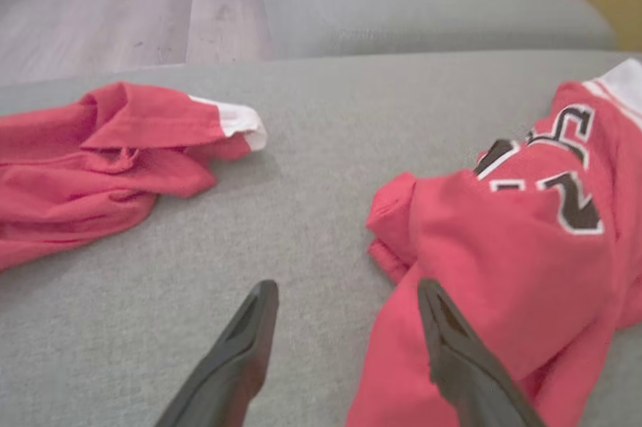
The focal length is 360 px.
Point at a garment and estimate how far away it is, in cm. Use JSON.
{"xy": [523, 252], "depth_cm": 12.7}
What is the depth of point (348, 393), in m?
0.17
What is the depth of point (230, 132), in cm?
21.4
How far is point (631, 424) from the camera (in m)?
0.17
